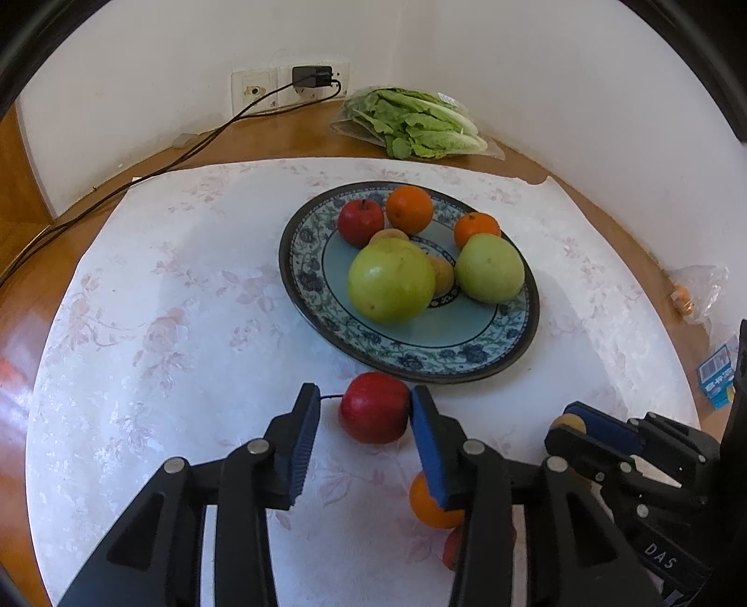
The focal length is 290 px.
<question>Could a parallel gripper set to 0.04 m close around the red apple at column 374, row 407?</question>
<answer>yes</answer>
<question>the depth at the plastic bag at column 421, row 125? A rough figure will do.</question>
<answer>30 cm</answer>
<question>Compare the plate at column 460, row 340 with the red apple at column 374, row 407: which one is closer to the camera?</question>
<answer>the red apple</answer>
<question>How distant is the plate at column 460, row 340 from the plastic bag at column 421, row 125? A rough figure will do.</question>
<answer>29 cm</answer>
